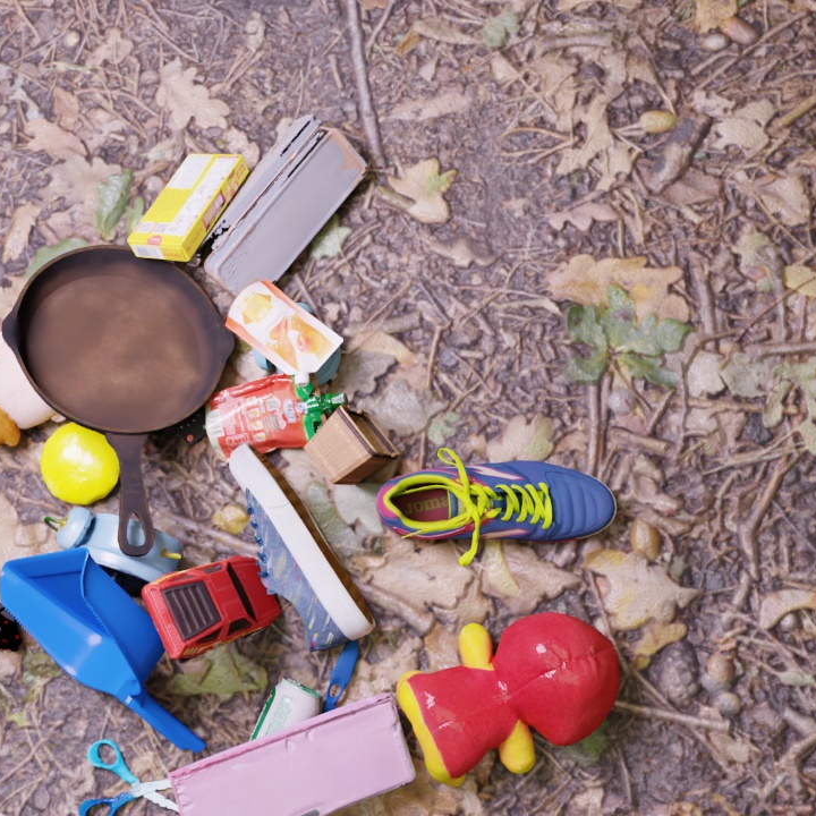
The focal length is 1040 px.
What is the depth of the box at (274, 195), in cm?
116.9
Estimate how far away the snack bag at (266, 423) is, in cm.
111.7
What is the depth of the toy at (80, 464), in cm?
115.1
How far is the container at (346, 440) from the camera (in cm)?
107.9
